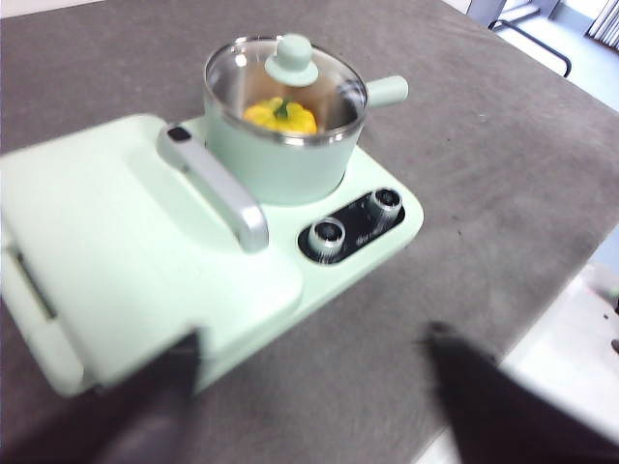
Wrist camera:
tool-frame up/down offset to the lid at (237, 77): Up 6 cm.
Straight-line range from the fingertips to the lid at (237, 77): 36 cm.
